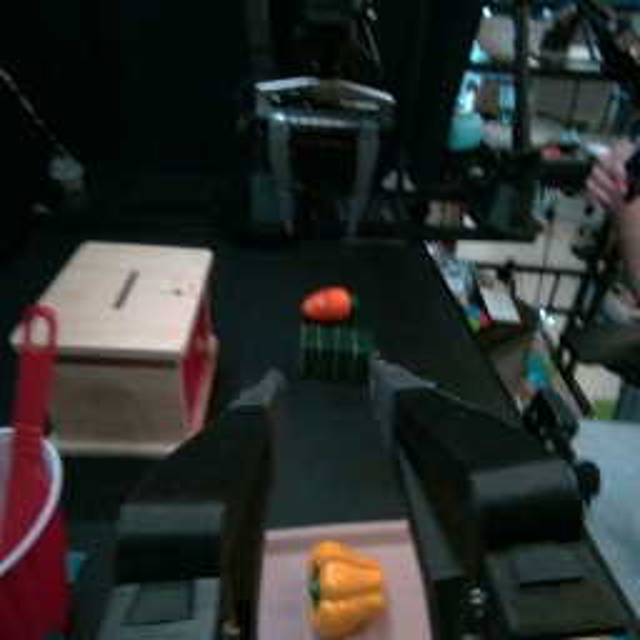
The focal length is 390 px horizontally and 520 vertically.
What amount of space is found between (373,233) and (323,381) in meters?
0.322

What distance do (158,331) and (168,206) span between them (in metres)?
0.447

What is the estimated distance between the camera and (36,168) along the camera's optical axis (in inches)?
28.95

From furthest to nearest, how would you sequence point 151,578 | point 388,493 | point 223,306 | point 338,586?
1. point 223,306
2. point 388,493
3. point 338,586
4. point 151,578

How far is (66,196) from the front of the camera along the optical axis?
2.452ft

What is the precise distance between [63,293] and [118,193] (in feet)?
1.434

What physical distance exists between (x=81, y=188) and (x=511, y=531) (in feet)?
2.959

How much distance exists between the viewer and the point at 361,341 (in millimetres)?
482

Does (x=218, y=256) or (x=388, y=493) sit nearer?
(x=388, y=493)

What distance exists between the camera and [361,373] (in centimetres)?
47.6

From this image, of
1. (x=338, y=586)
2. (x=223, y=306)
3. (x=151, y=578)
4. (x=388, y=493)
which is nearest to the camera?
(x=151, y=578)

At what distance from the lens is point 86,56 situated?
2.348 feet

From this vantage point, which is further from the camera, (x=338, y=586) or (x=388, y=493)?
(x=388, y=493)

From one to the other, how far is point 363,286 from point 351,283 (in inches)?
0.78

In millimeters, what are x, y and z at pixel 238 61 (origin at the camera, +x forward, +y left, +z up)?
(731, 155, 369)

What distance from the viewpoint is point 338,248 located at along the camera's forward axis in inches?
27.25

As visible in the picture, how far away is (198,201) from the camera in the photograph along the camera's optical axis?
772mm

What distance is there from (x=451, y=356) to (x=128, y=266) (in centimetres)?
40.5

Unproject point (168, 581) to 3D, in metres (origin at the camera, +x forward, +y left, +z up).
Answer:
(0.069, 0.027, -0.034)

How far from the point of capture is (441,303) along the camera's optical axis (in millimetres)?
601

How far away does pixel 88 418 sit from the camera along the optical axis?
1.254 ft

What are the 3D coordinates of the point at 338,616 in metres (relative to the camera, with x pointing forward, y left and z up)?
(0.283, -0.013, -0.160)

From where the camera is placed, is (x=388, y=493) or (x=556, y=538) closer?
(x=556, y=538)
